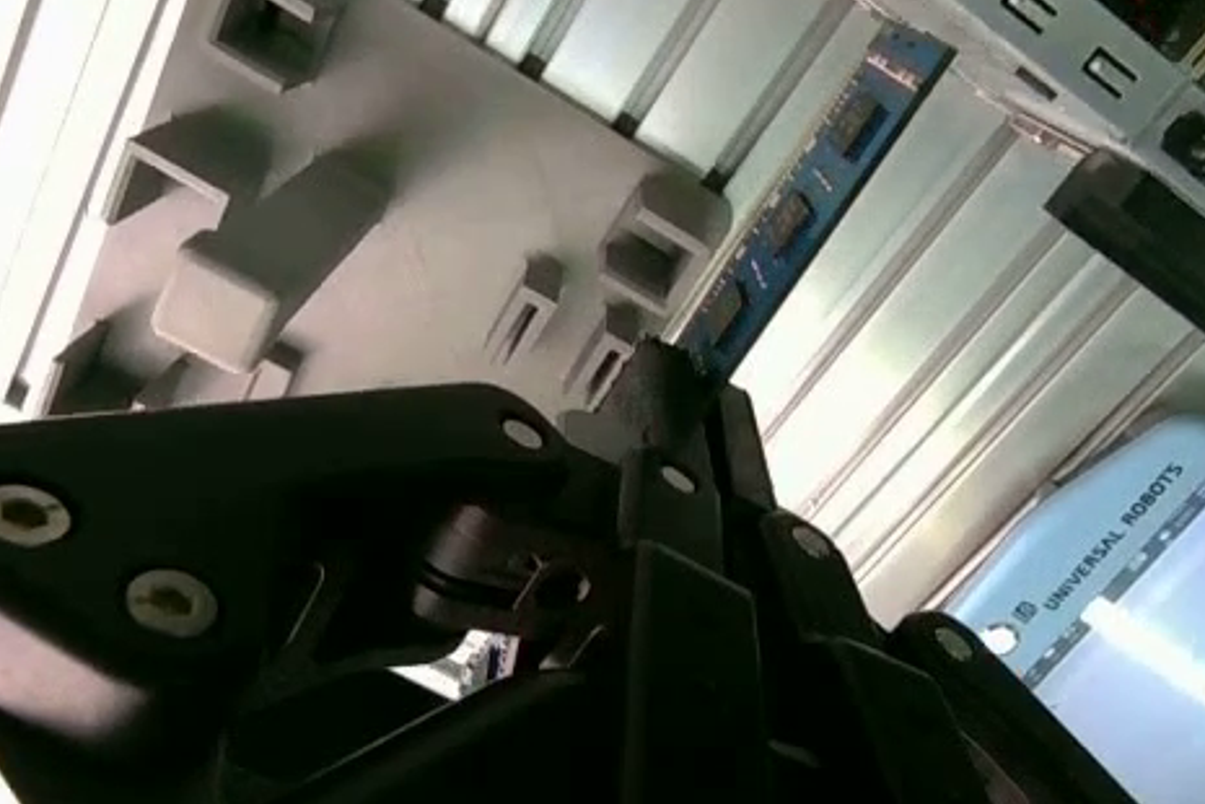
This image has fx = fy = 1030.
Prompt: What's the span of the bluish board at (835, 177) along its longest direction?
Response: about 5.7 centimeters

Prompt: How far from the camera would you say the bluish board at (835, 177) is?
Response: about 15.4 centimeters

